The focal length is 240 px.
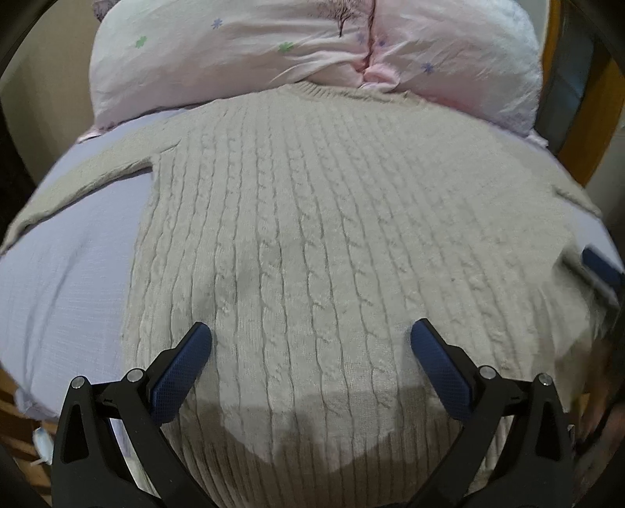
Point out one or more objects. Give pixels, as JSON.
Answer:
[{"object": "pale lavender bed sheet", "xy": [66, 281]}, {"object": "beige cable-knit sweater", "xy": [313, 219]}]

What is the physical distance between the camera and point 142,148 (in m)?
0.220

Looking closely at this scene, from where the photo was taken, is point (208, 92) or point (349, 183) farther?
point (208, 92)

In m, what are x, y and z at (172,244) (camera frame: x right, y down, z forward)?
(-0.093, -0.008, 0.144)

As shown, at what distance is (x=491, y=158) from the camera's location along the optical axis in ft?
0.746

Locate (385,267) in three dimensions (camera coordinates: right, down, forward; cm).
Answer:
(4.4, 0.7, 13.9)

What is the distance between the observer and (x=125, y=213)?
0.169m

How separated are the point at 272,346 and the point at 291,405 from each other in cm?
3.1

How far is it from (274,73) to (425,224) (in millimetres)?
311

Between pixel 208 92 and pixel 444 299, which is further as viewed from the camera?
pixel 208 92

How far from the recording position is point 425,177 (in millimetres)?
190

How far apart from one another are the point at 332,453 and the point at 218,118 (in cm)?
33.8

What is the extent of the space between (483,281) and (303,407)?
0.134 metres

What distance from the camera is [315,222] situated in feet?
0.517

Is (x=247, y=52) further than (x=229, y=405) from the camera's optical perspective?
Yes

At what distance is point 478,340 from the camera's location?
11.0 centimetres

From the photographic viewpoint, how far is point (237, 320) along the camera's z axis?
0.395 feet

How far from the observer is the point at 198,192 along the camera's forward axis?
17.6cm
